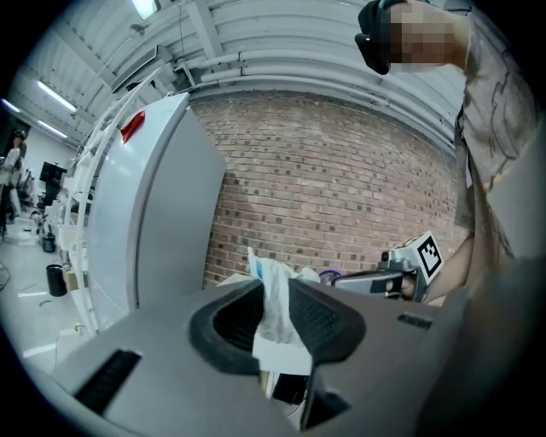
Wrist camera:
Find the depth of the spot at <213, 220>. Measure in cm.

86.4 centimeters

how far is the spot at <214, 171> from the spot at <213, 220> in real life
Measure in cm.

34.5 centimeters

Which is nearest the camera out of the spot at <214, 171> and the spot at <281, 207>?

the spot at <214, 171>

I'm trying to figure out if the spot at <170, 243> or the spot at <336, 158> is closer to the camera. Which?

the spot at <170, 243>

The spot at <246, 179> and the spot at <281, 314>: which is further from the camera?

the spot at <246, 179>

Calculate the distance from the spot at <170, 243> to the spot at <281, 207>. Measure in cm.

65.4 centimeters

